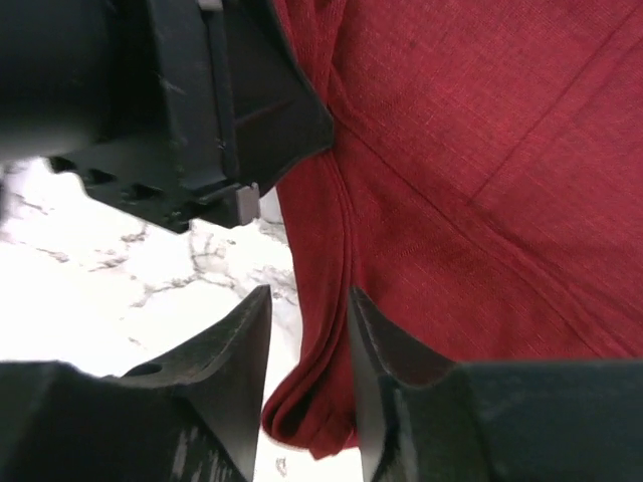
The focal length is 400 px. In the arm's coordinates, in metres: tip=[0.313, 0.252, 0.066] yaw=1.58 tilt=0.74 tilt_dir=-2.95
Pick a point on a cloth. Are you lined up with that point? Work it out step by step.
Cloth: at (474, 196)
Where the gripper would land, going straight down: (325, 271)
Offset right in the image ≈ 0.068 m
Offset up in the image ≈ 0.035 m
Image right, in the arm's axes = (cos(yaw), sin(yaw)) = (cos(1.58), sin(1.58)) = (-0.009, 1.000)
Image up, in the arm's axes = (-sin(yaw), cos(yaw)) = (-1.000, -0.009)
Move = offset right × image right + offset up × image up = 0.068 × (-0.009, 1.000) + 0.035 × (-1.000, -0.009) = (-0.036, 0.068) m
Goal = tip + move = (0.313, 0.252) + (-0.036, 0.068) = (0.277, 0.320) m
Length of the move = √((-0.036)² + 0.068²) = 0.077 m
Lined up (within 0.02 m)? 0.077 ≥ 0.02, so no
